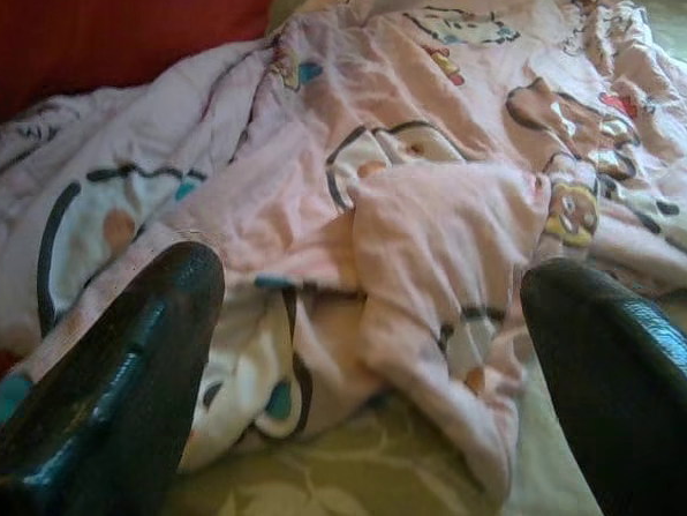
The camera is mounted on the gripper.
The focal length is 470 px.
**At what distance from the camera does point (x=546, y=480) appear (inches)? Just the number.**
11.3

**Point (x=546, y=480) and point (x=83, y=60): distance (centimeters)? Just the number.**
46.7

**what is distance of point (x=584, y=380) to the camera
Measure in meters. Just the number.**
0.080

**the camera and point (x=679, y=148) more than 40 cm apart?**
Yes

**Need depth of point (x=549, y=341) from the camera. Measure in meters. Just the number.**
0.093

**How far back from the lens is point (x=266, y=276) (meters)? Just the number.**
0.288

